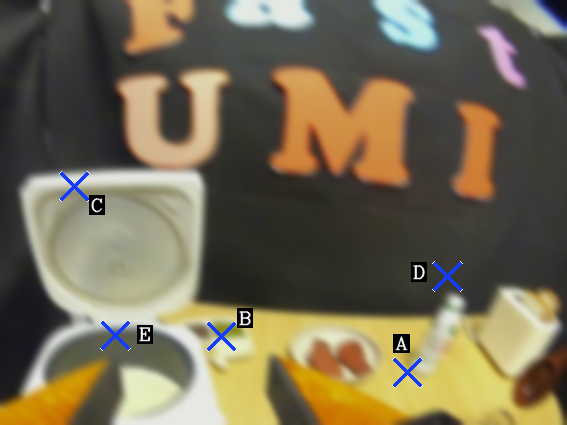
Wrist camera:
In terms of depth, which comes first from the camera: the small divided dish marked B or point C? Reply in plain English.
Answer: Point C, by the look of it.
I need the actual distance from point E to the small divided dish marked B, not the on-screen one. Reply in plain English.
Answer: Roughly 29.0cm.
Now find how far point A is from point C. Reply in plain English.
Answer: Best guess: 75.4cm.
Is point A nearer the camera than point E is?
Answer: No
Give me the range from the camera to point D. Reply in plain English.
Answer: 78.7cm from the camera.
